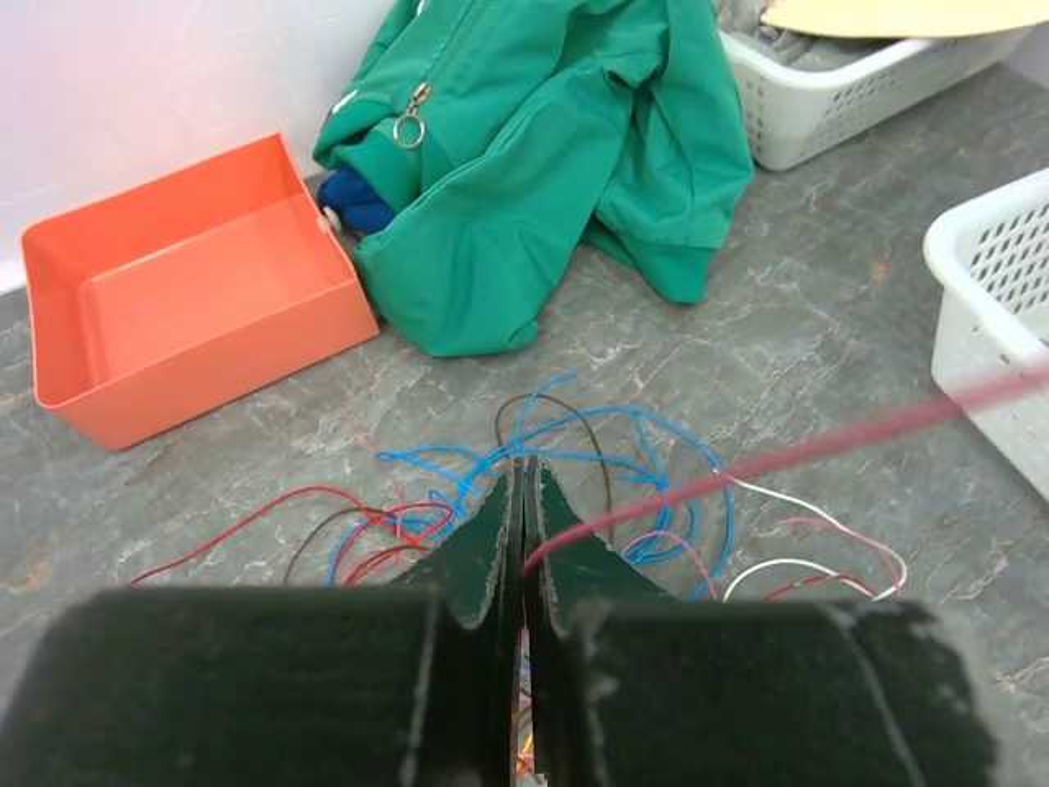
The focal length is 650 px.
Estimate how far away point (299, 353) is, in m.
0.424
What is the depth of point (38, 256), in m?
0.455
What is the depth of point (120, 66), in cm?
46.1
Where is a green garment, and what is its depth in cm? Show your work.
Pixel: (584, 122)
Opposite edges: (364, 177), (749, 177)
Size in the image = 749 - 364 = 385 px
True size ~ 25.0 cm
Distance = focal length * true size / size in the image = 650 * 25.0 / 385 = 42.2 cm
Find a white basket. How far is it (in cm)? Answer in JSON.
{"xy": [989, 245], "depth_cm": 34.4}
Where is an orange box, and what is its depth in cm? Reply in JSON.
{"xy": [199, 286], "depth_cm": 48.9}
